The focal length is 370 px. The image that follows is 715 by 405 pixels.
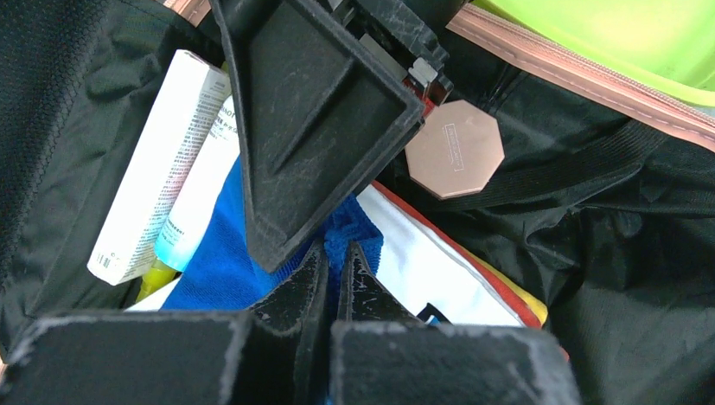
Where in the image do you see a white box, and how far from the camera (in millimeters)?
[156, 167], 243 millimeters

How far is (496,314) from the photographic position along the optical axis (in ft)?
0.71

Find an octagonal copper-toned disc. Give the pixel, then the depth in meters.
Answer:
(454, 150), 0.252 meters

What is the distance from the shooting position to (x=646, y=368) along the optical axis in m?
0.24

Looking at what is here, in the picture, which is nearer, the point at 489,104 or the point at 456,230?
the point at 489,104

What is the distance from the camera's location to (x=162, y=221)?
259 millimetres

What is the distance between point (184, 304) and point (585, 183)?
276mm

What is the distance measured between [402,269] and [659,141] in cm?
16.7

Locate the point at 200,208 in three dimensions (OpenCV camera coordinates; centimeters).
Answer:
(-10.5, 0.4, 24.7)

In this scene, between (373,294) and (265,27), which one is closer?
(373,294)

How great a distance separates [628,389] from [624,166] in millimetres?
146

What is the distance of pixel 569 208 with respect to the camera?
289 millimetres

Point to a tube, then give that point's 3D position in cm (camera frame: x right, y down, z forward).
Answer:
[194,193], at (-10.9, -0.6, 24.7)

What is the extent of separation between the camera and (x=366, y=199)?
23.5 centimetres

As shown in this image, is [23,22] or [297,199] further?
[23,22]

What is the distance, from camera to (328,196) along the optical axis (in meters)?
0.12

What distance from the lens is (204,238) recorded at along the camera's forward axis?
24.1 centimetres

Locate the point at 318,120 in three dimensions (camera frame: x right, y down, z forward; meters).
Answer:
(-0.012, -0.026, 0.119)

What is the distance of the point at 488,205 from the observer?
0.27 meters

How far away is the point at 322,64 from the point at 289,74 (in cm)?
1.2
